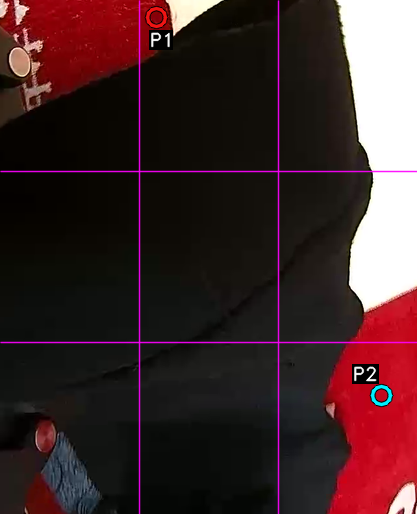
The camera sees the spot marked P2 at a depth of 0.328 m.
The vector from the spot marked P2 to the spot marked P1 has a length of 0.356 m.
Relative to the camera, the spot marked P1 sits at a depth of 0.228 m.
